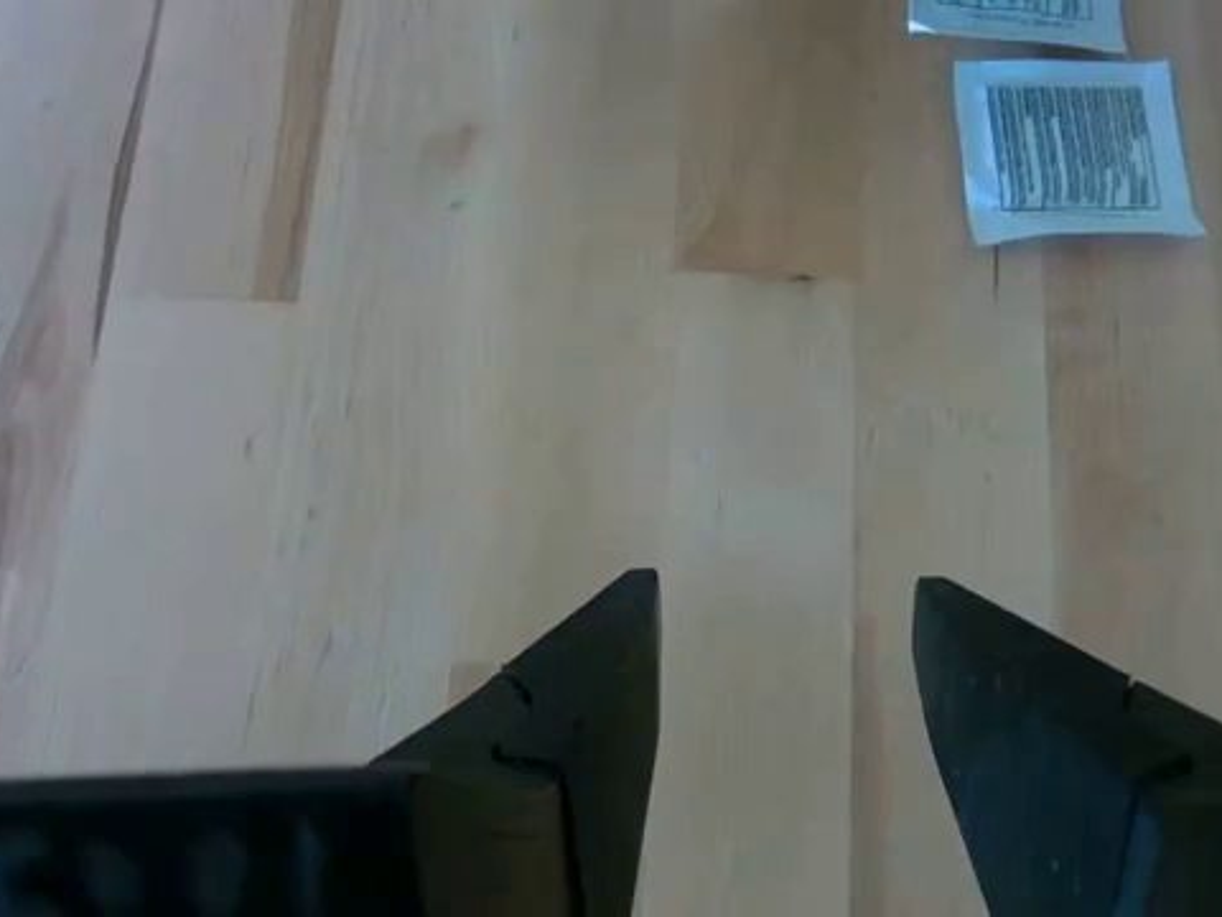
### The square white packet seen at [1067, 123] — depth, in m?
Approximately 0.206 meters.

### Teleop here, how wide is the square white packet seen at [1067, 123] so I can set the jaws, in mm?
Probably around 56 millimeters.

